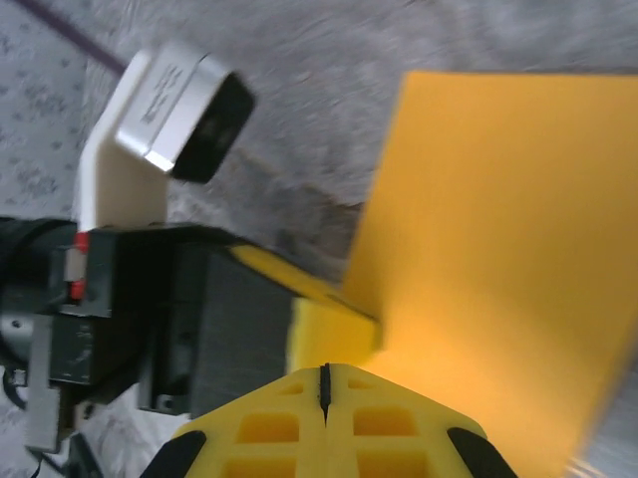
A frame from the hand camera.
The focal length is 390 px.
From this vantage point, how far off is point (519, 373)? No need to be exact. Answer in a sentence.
In this image, the depth of point (519, 373) is roughly 5 in.
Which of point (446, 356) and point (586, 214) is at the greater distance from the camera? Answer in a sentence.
Of point (446, 356) and point (586, 214), the one farther from the camera is point (446, 356).
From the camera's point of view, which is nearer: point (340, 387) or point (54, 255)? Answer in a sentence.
Depth-wise, of point (340, 387) and point (54, 255), the nearer is point (340, 387).
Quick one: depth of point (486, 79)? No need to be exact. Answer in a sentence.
The z-distance from the camera to point (486, 79) is 5 in.
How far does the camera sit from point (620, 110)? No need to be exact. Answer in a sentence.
In camera coordinates, point (620, 110) has a depth of 4 in.
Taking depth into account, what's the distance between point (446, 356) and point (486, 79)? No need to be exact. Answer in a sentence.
Between point (446, 356) and point (486, 79), the distance is 4 in.
